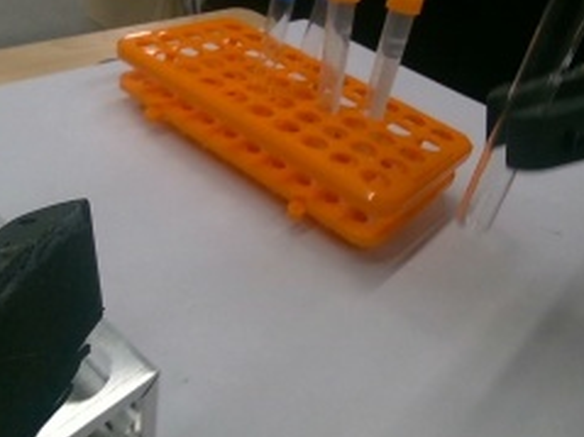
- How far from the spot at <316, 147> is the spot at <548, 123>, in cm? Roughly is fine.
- 16 centimeters
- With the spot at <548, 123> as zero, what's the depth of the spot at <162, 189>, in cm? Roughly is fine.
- 15 centimeters
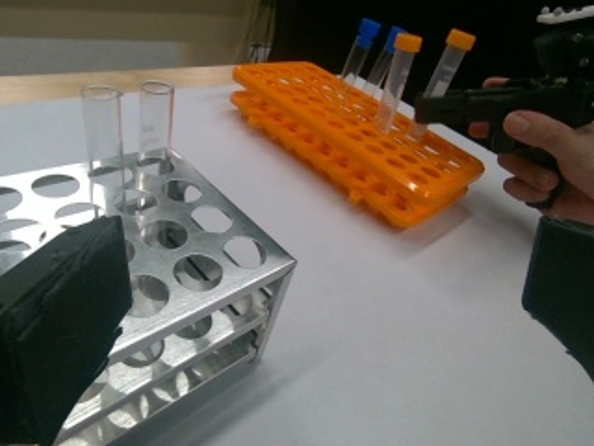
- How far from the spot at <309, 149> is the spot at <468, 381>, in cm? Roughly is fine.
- 23 centimeters
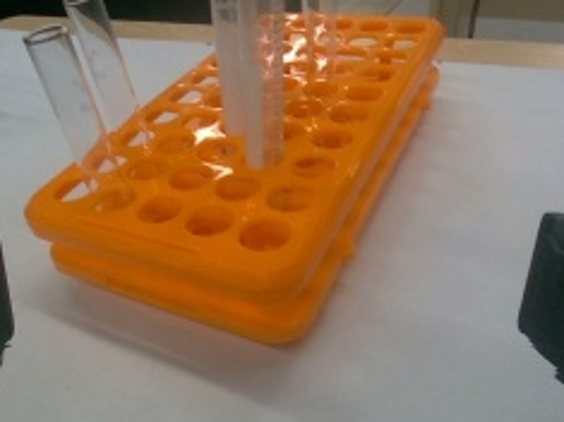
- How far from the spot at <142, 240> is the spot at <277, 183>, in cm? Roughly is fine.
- 6 centimeters
